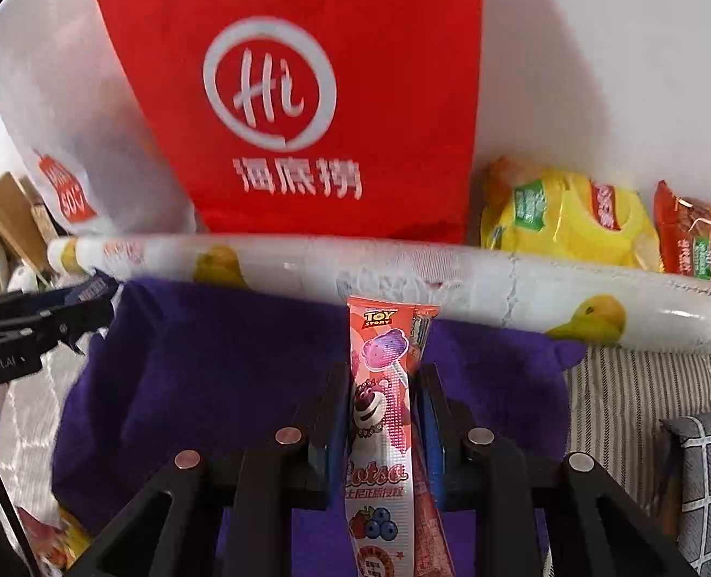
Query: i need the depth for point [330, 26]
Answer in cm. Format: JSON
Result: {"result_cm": 11.8}
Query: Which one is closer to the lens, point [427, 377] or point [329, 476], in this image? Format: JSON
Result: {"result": "point [329, 476]"}
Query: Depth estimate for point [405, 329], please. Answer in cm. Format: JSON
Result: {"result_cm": 11.4}
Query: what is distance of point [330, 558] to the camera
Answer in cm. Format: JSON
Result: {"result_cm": 14.4}
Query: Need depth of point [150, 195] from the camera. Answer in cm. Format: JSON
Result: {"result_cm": 25.5}
